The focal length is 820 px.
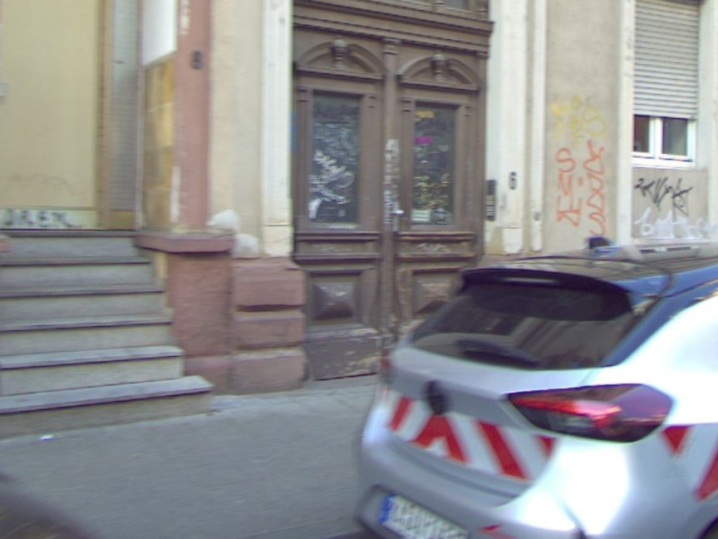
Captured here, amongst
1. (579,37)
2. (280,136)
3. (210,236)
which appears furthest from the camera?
(579,37)

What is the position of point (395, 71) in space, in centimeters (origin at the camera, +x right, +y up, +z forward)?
(31, 161, 679)

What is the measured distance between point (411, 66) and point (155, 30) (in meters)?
2.16

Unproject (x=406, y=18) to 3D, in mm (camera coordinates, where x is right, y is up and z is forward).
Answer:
(407, 2036, 6784)

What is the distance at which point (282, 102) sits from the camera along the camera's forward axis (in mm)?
6179

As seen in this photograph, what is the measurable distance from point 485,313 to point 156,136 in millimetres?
4116

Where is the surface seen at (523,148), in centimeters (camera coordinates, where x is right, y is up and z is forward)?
(149, 105, 735)

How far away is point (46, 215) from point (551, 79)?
15.0 ft

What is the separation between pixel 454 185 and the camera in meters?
7.28

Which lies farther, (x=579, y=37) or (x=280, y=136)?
(x=579, y=37)

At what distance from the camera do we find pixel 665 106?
8.62m

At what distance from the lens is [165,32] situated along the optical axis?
5791 millimetres

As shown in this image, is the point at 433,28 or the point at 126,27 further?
the point at 433,28

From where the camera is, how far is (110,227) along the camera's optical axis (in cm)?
635

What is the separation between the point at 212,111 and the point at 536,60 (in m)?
3.21

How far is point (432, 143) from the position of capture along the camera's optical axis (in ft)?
26.4

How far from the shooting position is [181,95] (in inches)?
223

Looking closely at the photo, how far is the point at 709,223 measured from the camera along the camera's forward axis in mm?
8776

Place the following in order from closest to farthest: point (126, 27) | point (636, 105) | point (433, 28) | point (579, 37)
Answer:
point (126, 27)
point (433, 28)
point (579, 37)
point (636, 105)

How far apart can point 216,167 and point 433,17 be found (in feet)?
8.16

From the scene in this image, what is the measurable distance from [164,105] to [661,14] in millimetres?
5558

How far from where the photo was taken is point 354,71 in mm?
6575

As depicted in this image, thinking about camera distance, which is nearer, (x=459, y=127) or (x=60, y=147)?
(x=60, y=147)
